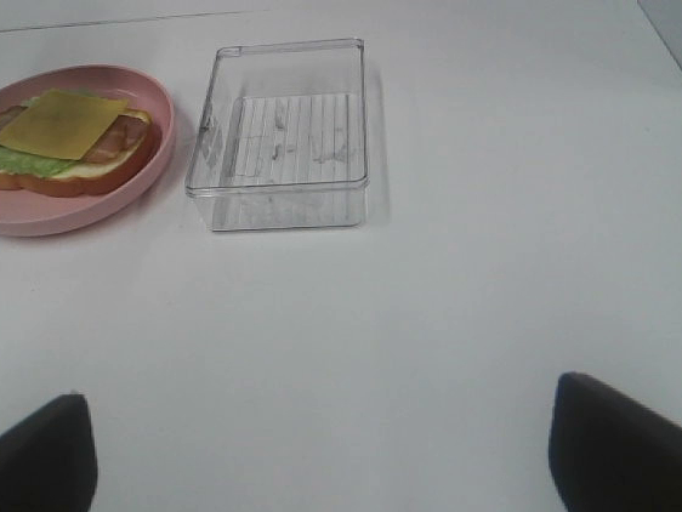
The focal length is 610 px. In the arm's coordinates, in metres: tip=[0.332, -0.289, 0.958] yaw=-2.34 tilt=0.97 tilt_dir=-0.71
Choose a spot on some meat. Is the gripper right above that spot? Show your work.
Meat: at (126, 130)
Spot straight below the gripper: below the image
Offset right in the image ≈ -0.166 m
Offset up in the image ≈ 0.345 m
Image right, in the arm's axes = (cos(yaw), sin(yaw)) = (cos(-2.34), sin(-2.34)) = (-0.696, -0.718)
Image up, in the arm's axes = (-sin(yaw), cos(yaw)) = (0.718, -0.696)
Move = offset right * image right + offset up * image up = -0.166 * (-0.696, -0.718) + 0.345 * (0.718, -0.696) = (0.363, -0.121) m
Goal = tip + move = (0.332, -0.289) + (0.363, -0.121) = (0.695, -0.410) m
Length of the move = sqrt(0.363^2 + (-0.121)^2) = 0.383 m
Lined up (within 0.02 m)? 0.383 >= 0.02, so no
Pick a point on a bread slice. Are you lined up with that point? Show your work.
Bread slice: at (84, 178)
Spot straight below the gripper: below the image
Offset right in the image ≈ -0.192 m
Offset up in the image ≈ 0.293 m
Image right, in the arm's axes = (cos(yaw), sin(yaw)) = (cos(-2.34), sin(-2.34)) = (-0.696, -0.718)
Image up, in the arm's axes = (-sin(yaw), cos(yaw)) = (0.718, -0.696)
Move = offset right * image right + offset up * image up = -0.192 * (-0.696, -0.718) + 0.293 * (0.718, -0.696) = (0.344, -0.066) m
Goal = tip + move = (0.332, -0.289) + (0.344, -0.066) = (0.676, -0.355) m
Length of the move = sqrt(0.344^2 + (-0.066)^2) = 0.350 m
Lined up (within 0.02 m)? 0.350 >= 0.02, so no
